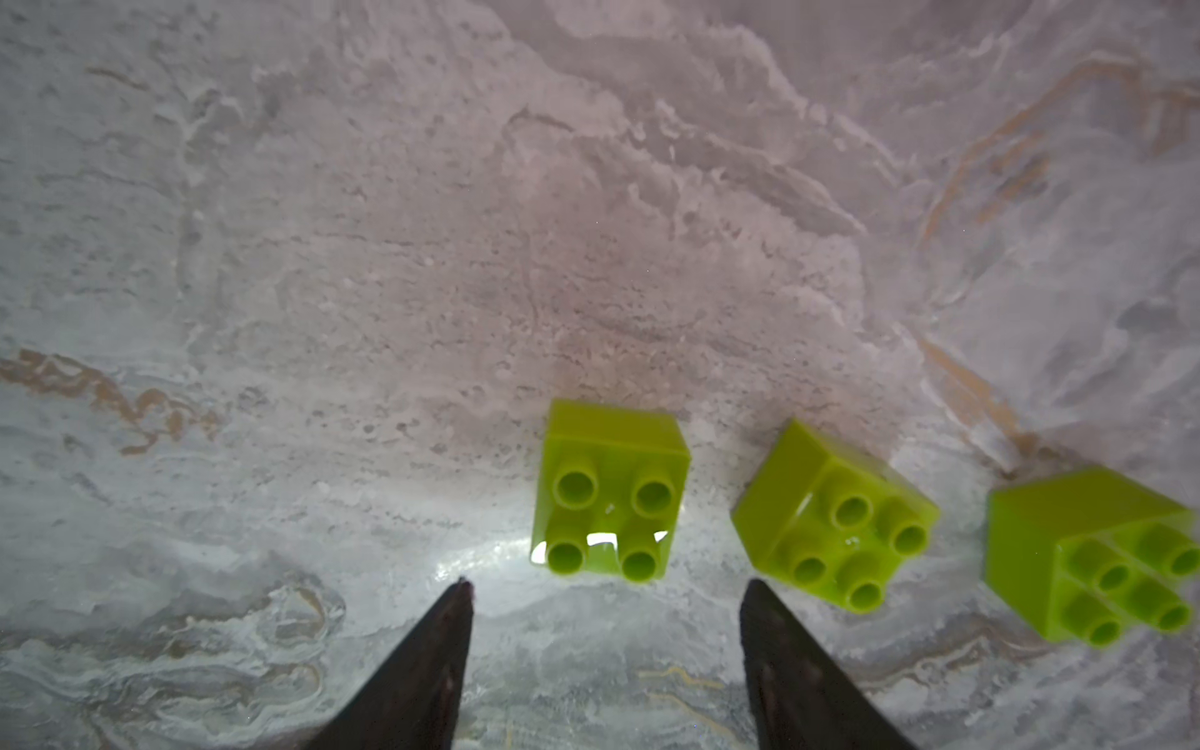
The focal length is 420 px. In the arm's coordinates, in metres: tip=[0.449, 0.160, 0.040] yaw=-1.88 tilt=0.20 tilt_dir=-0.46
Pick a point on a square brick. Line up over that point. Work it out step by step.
Square brick: at (610, 489)
Going straight down, the gripper lands at: (600, 535)
Gap right in the image ≈ 0.001 m
Gap up in the image ≈ 0.027 m
Image right, in the arm's axes = (cos(yaw), sin(yaw)) = (cos(-1.88), sin(-1.88)) = (-0.304, -0.953)
Image up, in the arm's axes = (-sin(yaw), cos(yaw)) = (0.953, -0.304)
Move = gap right × image right + gap up × image up = 0.001 × (-0.304, -0.953) + 0.027 × (0.953, -0.304) = (0.025, -0.009) m
New position = tip + move = (0.449, 0.160) + (0.025, -0.009) = (0.474, 0.151) m
Length of the move = √(0.025² + (-0.009)²) = 0.027 m
Lined up before moving (within 0.02 m)? 0.027 ≥ 0.02, so no
